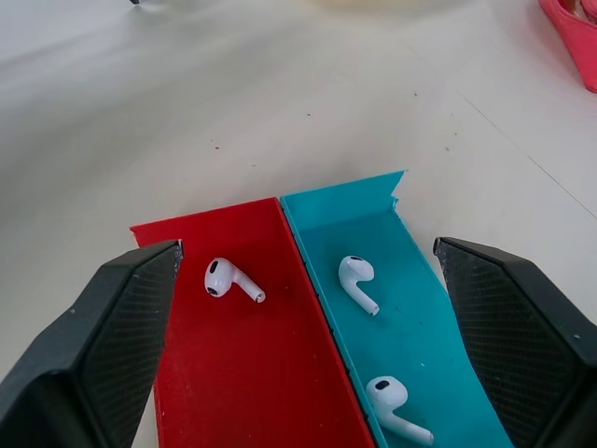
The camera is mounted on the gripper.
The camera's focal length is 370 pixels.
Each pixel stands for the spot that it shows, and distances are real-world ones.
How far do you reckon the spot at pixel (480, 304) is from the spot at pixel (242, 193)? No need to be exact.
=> ~0.18 metres
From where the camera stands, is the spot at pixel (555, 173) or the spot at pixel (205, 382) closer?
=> the spot at pixel (205, 382)
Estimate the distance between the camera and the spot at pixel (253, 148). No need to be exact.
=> ~0.27 metres
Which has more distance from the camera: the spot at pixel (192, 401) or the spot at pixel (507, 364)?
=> the spot at pixel (192, 401)
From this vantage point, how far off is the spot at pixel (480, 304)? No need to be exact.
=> ~0.08 metres
